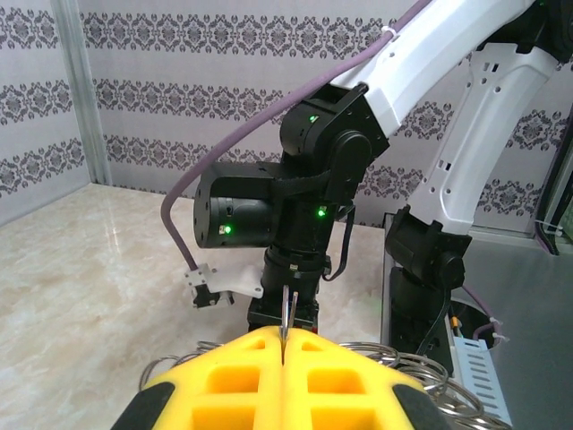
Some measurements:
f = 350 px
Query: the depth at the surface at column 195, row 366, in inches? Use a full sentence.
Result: The camera is separated from the surface at column 195, row 366 by 2.8 in.
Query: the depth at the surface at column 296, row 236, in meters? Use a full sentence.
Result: The z-distance from the camera to the surface at column 296, row 236 is 0.304 m.
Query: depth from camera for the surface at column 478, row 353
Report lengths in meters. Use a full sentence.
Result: The range from the camera to the surface at column 478, row 353 is 0.426 m.
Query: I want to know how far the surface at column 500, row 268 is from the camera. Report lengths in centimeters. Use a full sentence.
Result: Looking through the camera, the surface at column 500, row 268 is about 58.8 cm away.
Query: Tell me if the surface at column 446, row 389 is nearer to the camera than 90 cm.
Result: Yep.
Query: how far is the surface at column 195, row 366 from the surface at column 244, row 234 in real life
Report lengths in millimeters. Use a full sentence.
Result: Going straight from the surface at column 244, row 234 to the surface at column 195, row 366 covers 214 mm.
